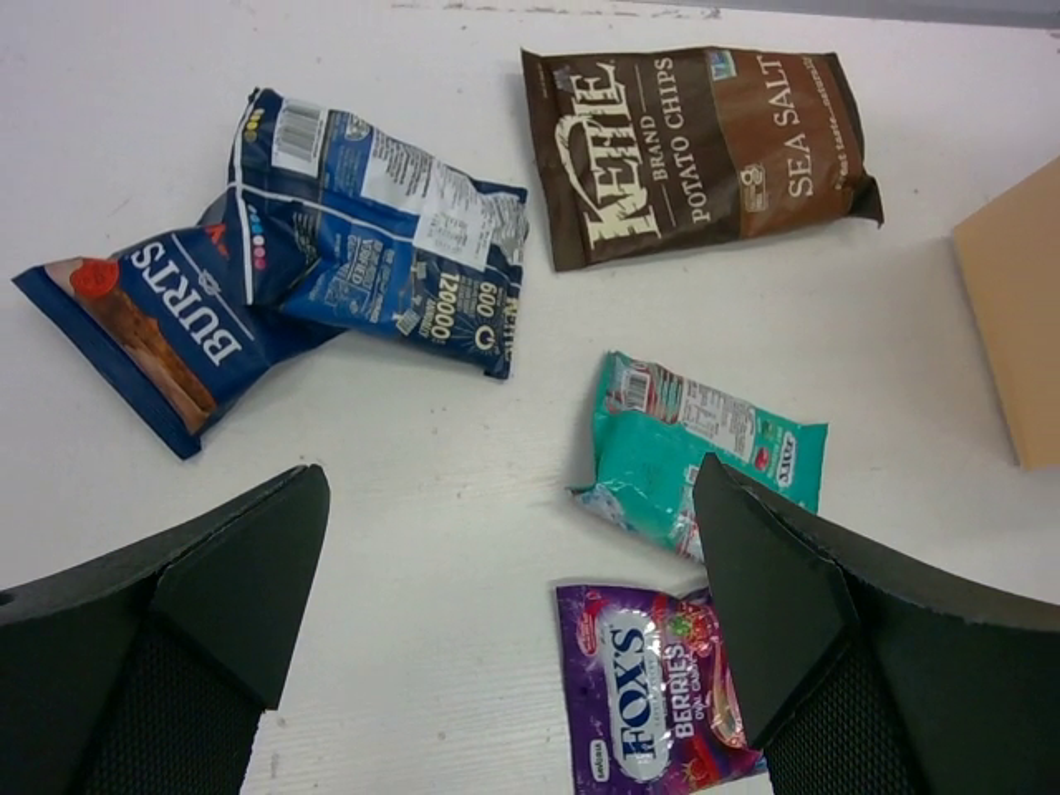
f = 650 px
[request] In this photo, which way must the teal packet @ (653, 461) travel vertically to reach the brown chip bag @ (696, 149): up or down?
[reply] Up
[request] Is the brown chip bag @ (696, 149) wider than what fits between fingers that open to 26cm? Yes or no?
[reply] No
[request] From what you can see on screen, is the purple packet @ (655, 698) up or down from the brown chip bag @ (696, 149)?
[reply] Down
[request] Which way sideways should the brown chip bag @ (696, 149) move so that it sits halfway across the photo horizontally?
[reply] Left
